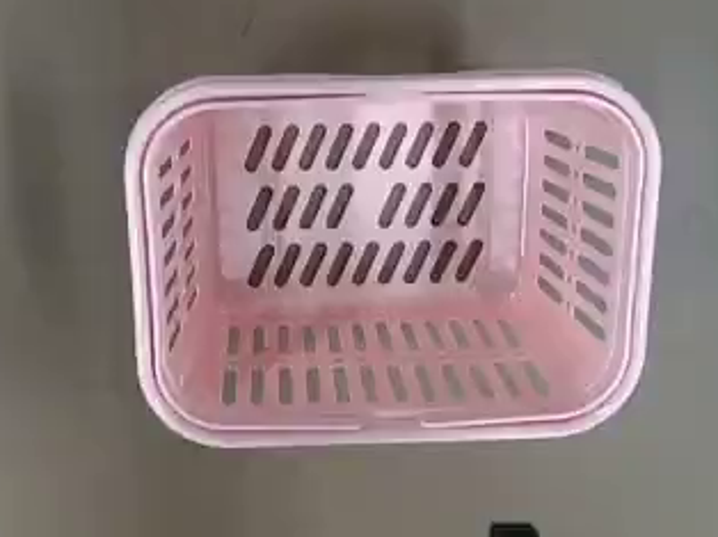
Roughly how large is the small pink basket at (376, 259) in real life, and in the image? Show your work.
Actual size ≈ 27.3 cm
Edge pixels: (134, 261), (651, 257)
Size in pixels = √((651 - 134)² + (261 - 257)²) = 517 px
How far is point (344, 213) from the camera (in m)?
0.61
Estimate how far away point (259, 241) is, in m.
0.62
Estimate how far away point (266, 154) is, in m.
0.60
